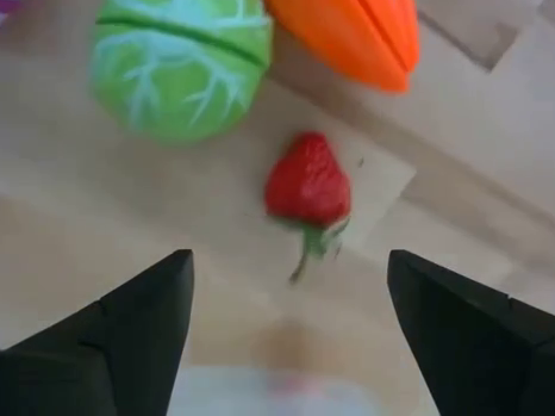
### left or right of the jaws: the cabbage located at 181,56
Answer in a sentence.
From the hand's current position, the cabbage located at 181,56 is to the left.

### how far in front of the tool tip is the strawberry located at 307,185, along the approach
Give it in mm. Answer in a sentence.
Along the gripper's pointing direction, the strawberry located at 307,185 lies ahead of the fingertips by 38 millimeters.

